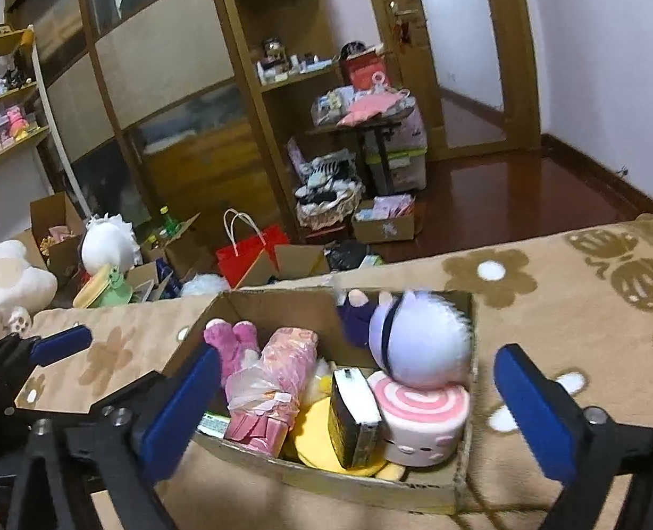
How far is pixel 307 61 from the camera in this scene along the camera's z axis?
124.9cm

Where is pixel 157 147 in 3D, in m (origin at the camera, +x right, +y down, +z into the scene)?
(-0.829, -0.550, 1.360)

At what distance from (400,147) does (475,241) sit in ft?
1.819

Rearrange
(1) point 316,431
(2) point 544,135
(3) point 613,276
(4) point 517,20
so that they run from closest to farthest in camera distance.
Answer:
(1) point 316,431
(3) point 613,276
(4) point 517,20
(2) point 544,135

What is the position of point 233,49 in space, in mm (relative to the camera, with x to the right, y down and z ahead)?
(-378, -810, 1022)

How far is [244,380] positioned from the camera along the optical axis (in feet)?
0.822

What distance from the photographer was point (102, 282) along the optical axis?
0.807 metres

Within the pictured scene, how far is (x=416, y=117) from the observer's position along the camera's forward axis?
1.336m

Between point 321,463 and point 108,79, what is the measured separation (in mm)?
1646

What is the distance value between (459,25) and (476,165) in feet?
2.794

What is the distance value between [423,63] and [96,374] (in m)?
1.895

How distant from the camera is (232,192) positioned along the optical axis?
57.94 inches

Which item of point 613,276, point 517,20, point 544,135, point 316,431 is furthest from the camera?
point 544,135

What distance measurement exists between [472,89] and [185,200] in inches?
67.54

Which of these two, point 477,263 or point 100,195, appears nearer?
point 477,263

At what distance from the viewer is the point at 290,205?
4.567 feet

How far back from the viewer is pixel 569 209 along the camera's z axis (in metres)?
1.163

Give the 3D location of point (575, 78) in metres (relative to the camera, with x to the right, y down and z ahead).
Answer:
(1.273, -0.970, 1.129)

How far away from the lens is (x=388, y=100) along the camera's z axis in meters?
1.022

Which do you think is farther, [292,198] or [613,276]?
[292,198]

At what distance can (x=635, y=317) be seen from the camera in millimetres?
229

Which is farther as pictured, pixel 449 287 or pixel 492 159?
pixel 492 159

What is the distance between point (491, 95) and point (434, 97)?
383mm
